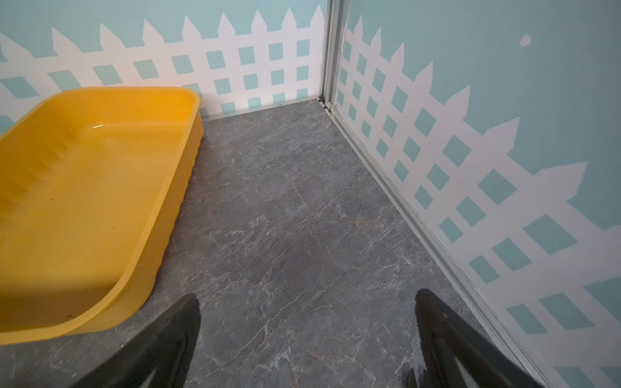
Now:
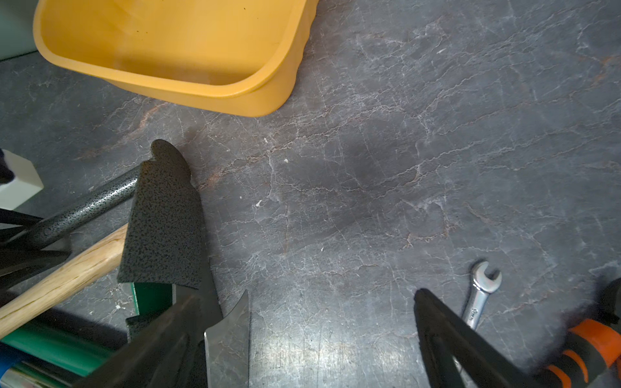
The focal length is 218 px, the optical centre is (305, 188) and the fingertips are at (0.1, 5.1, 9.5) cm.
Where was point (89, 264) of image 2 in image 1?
out of view
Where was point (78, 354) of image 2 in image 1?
out of view
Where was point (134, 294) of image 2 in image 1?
out of view
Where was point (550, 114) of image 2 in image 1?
[339, 260]
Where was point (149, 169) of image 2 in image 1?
out of view
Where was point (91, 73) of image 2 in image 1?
out of view
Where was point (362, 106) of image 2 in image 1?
[217, 286]
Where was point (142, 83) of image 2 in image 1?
out of view
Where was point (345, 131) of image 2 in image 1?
[203, 313]
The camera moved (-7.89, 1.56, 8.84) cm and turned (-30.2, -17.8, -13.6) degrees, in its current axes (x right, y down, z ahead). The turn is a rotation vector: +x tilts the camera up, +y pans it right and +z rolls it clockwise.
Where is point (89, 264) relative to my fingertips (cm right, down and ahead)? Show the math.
In image 1: out of view, so can't triangulate
Depth ≈ 19.6 cm
Right of the camera ≈ -19.5 cm
Down from the camera ≈ 6.5 cm
Offset = (right, down, depth) - fingertips = (-19.5, 6.5, 19.6) - (0.1, 5.1, 9.5) = (-19.6, 1.4, 10.1) cm
Between the fingers? no
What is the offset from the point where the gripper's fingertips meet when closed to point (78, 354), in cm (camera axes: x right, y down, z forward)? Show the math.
In image 1: out of view, so can't triangulate
Depth ≈ 19.8 cm
Right of the camera ≈ -20.7 cm
Down from the camera ≈ 14.2 cm
Offset = (right, down, depth) - fingertips = (-20.7, 14.2, 19.8) - (0.1, 5.1, 9.5) = (-20.8, 9.1, 10.3) cm
Between the fingers? no
